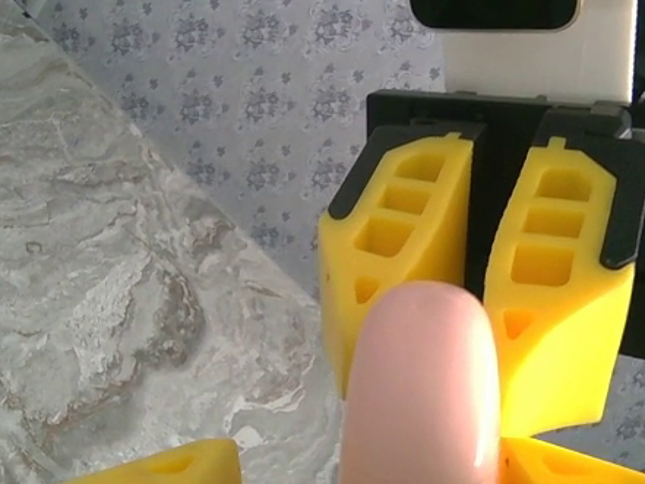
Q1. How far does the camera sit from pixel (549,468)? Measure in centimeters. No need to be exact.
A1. Pixel (549,468) sits about 7 cm away.

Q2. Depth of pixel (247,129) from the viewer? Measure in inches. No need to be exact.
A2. 28 in or so.

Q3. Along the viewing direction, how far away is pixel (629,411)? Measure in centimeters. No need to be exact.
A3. Roughly 70 cm.

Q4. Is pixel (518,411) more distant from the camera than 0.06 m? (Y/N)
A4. Y

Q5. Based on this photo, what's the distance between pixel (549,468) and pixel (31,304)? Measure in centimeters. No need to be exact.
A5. About 44 cm.

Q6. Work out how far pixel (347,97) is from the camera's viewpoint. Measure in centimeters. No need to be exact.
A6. 66 cm, roughly.

